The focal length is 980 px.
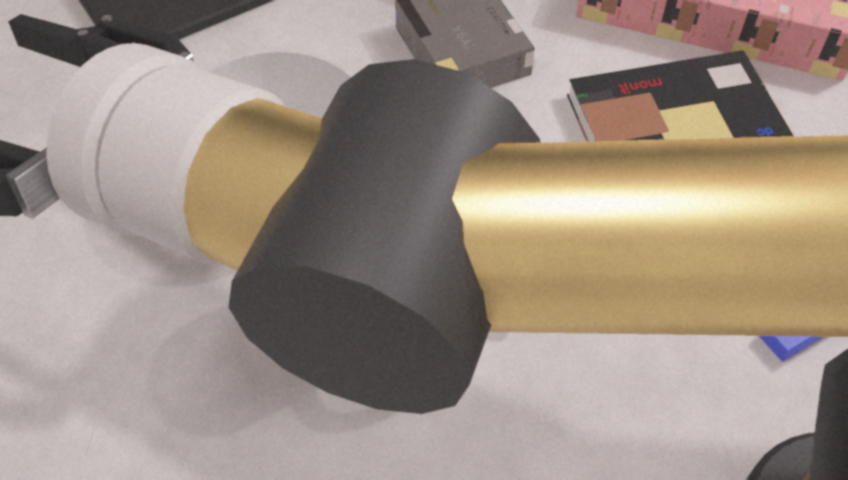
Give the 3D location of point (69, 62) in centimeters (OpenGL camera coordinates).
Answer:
(-16.9, 8.4, -46.7)

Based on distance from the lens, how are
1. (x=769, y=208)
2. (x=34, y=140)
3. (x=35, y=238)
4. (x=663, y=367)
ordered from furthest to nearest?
1. (x=34, y=140)
2. (x=35, y=238)
3. (x=663, y=367)
4. (x=769, y=208)

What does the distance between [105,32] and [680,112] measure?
1.356 feet

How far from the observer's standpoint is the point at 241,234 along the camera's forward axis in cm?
34.1

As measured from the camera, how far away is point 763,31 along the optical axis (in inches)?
28.99

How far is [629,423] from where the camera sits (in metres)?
0.583

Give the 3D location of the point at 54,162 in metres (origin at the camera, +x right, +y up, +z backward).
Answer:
(-0.142, 0.030, -0.377)

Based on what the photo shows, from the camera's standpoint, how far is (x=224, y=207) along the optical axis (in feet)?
1.124

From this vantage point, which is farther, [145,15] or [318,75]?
[145,15]

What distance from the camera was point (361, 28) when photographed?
0.779m

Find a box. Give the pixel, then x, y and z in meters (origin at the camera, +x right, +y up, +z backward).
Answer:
(466, 38), at (0.032, 0.150, -0.730)

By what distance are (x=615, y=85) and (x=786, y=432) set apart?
0.277 m

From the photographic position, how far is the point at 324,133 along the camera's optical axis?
1.106 ft

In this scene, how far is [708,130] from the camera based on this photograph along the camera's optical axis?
695 mm

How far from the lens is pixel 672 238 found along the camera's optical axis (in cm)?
29.6

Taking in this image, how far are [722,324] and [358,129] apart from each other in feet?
0.435

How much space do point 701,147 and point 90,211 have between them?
0.230 meters

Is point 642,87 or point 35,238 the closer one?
point 35,238
